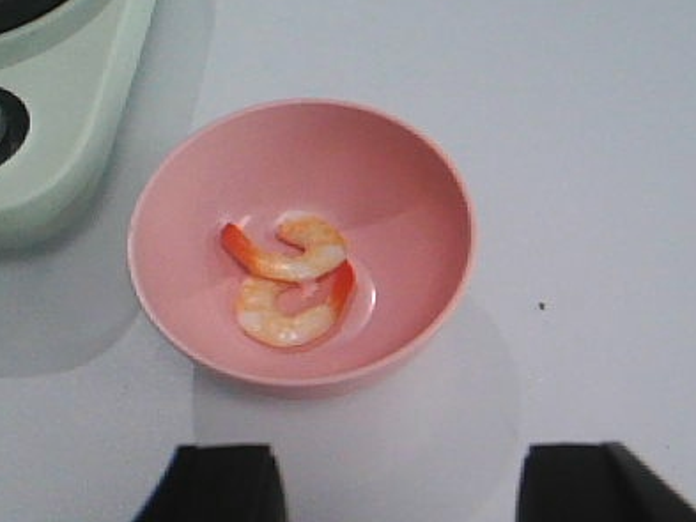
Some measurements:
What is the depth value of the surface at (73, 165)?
Maybe 36.3 cm.
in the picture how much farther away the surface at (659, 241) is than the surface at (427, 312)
Estimated 5.9 cm.
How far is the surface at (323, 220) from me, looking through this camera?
The surface at (323, 220) sits about 39.4 cm away.
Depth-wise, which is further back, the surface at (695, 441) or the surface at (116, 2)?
The surface at (116, 2), I'd say.
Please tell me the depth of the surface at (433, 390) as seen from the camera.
Somewhere near 36.4 cm.
